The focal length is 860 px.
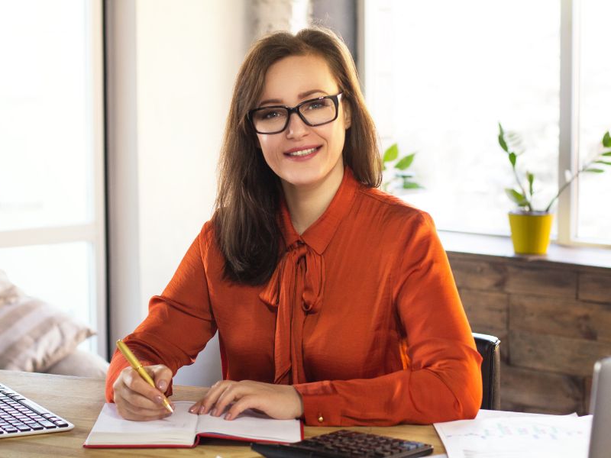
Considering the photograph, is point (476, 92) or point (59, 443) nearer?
point (59, 443)

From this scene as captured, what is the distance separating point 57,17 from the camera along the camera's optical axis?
3656 mm

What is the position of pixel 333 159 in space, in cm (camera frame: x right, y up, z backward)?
(6, 15, -190)

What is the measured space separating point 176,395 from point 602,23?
9.05ft

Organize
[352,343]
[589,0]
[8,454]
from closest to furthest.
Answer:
[8,454] → [352,343] → [589,0]

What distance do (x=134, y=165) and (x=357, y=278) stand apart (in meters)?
2.20

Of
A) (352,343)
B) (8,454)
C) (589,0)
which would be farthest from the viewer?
(589,0)

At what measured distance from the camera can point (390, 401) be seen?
155 cm

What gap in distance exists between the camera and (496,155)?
159 inches

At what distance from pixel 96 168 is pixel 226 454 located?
2.64m

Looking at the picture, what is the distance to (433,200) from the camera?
4.28 m

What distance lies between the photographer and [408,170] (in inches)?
171

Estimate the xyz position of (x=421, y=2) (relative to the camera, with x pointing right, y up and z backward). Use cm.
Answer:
(57, 112, -427)

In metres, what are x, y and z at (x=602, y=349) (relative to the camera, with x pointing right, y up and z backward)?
(1.13, -0.46, -3.28)

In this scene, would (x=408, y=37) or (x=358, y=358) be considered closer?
(x=358, y=358)

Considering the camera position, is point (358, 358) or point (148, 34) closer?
point (358, 358)

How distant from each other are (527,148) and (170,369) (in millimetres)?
2623

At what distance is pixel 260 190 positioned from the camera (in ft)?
6.58

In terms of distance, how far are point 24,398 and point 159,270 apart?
2264 mm

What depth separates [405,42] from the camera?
435 cm

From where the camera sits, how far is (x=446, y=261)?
5.83ft

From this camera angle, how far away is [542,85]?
3873mm

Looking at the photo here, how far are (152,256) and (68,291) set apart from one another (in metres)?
0.40
